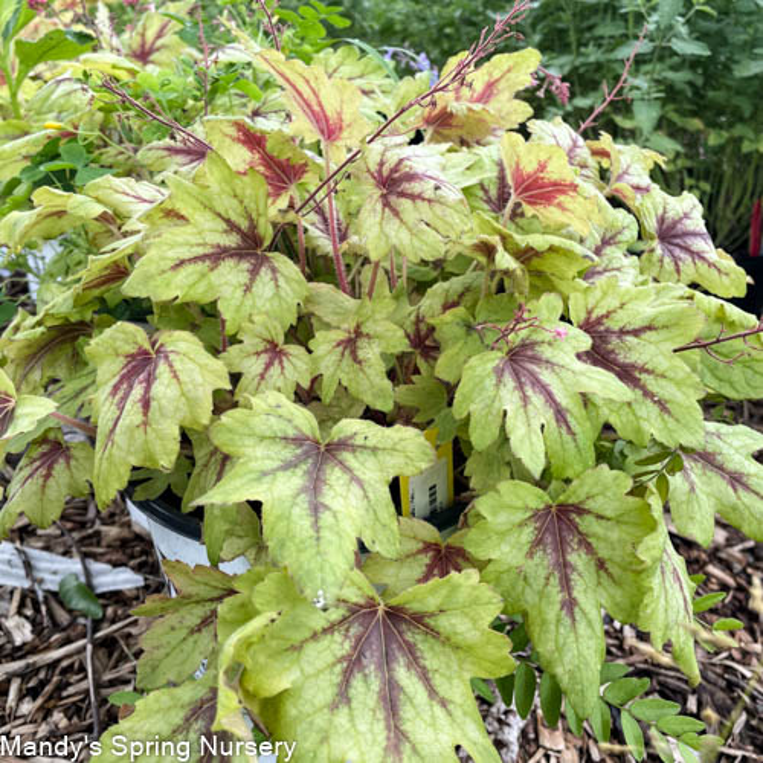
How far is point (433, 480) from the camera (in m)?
0.38
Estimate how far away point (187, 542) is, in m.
0.41
